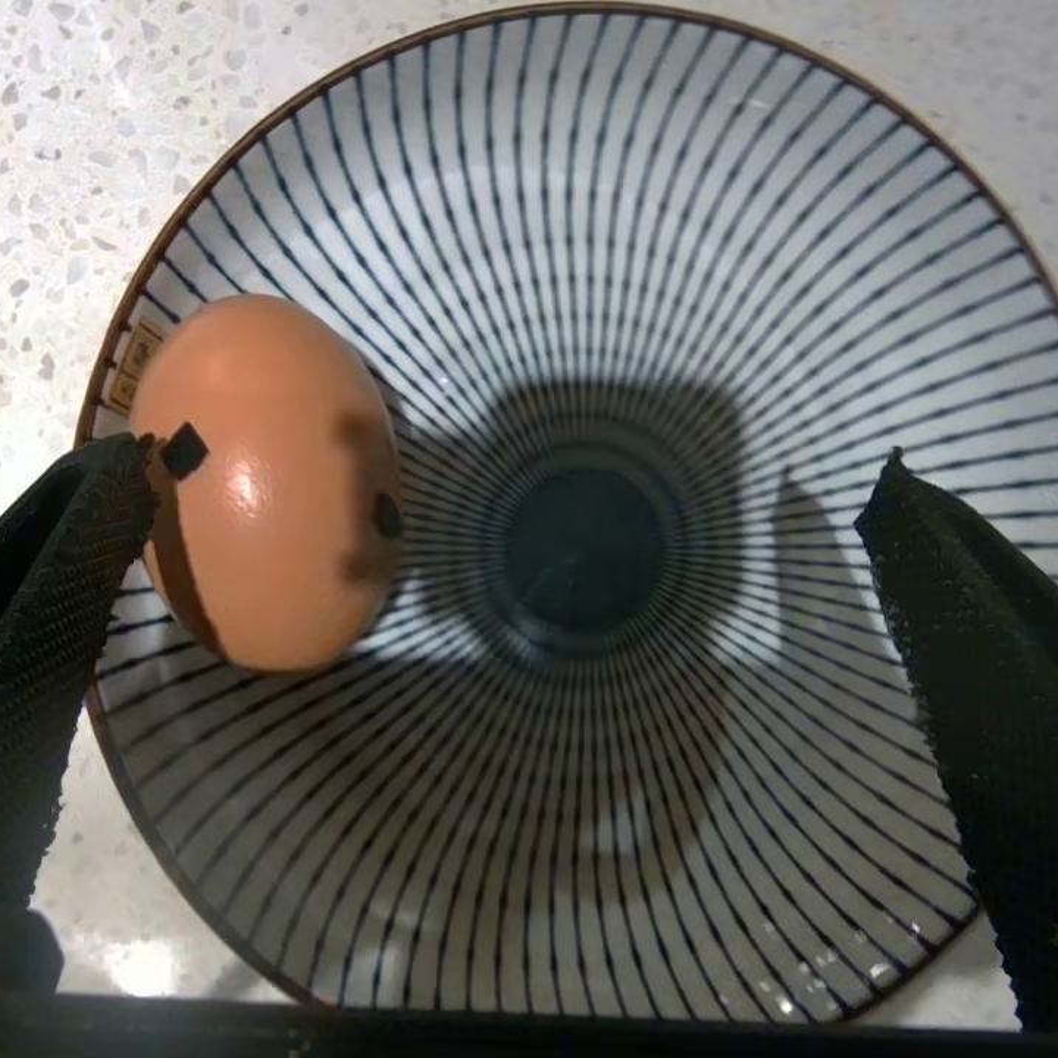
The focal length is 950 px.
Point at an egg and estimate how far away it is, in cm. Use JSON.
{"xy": [266, 478], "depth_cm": 13.1}
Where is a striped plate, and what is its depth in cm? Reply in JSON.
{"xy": [589, 177], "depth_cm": 16.5}
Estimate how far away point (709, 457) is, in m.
0.18
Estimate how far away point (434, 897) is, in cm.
17.3
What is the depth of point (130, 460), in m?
0.12
